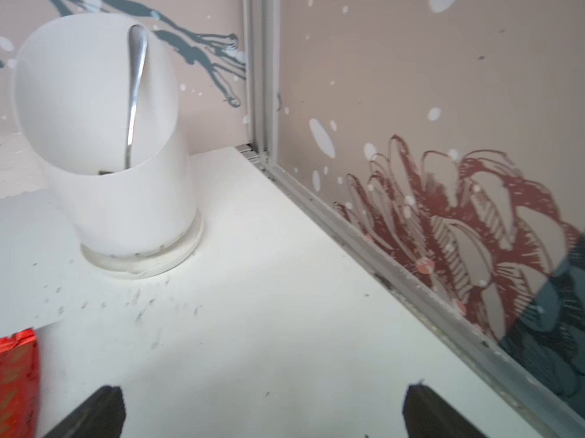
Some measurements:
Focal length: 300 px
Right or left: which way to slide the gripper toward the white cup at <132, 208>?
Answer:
left
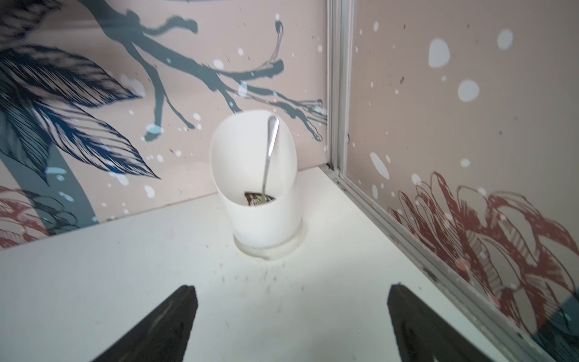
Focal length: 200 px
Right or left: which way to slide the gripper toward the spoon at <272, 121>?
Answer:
left
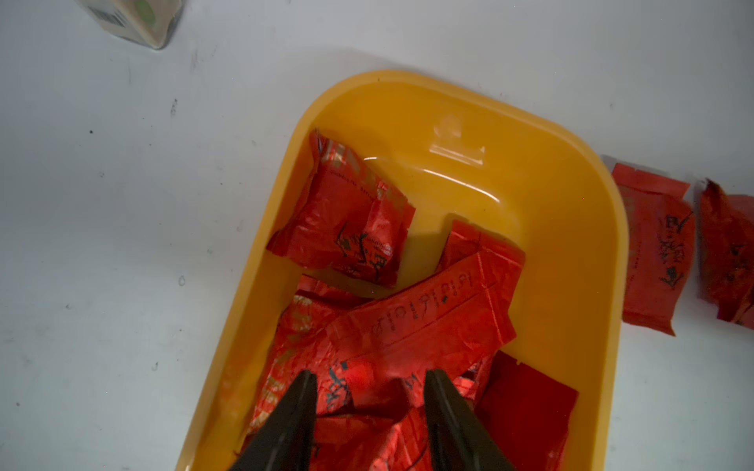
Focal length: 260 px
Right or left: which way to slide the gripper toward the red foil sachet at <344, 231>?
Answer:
left
